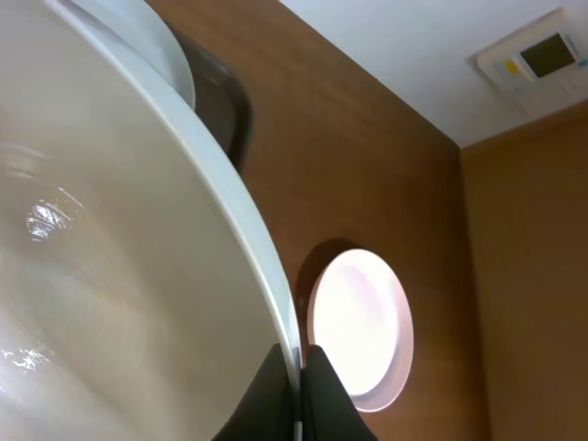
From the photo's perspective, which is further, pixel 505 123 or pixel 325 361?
pixel 505 123

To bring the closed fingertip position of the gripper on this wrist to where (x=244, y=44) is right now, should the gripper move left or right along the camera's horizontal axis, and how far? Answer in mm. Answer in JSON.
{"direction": "left", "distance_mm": 59}

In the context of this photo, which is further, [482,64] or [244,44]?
[482,64]

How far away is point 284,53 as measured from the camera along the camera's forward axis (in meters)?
0.520

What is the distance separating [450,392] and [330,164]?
1.242 feet

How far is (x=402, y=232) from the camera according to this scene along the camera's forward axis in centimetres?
60.2

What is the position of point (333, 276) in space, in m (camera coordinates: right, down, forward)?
(0.047, 0.066, 0.469)

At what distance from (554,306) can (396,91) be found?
1.424 ft

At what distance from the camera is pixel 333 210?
0.505 metres

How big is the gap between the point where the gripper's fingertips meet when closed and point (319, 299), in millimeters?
347

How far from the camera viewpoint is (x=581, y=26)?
0.536 m

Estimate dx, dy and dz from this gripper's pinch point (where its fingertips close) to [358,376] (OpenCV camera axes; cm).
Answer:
(7.4, 14.6, 36.4)

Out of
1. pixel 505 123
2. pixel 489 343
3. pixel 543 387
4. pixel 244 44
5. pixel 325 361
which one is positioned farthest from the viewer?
pixel 505 123

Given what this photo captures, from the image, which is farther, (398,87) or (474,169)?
(474,169)

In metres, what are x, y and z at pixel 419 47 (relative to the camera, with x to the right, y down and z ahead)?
(0.190, -0.262, 0.596)

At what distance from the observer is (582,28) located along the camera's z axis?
1.770 ft

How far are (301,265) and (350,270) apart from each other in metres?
0.081

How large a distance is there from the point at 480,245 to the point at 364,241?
31.9 cm

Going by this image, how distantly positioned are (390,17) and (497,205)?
0.390 meters

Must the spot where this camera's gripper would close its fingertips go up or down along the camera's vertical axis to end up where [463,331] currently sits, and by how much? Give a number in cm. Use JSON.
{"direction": "down", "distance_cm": 14.8}

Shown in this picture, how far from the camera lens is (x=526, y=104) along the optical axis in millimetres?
681

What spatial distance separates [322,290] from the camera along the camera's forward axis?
450 mm

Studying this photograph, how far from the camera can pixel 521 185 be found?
0.706 m

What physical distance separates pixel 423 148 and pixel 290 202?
1.216ft

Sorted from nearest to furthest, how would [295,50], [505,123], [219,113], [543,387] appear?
1. [219,113]
2. [295,50]
3. [543,387]
4. [505,123]

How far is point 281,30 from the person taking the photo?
0.527 m

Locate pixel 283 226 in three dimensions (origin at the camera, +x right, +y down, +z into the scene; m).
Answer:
(-0.011, 0.006, 0.440)
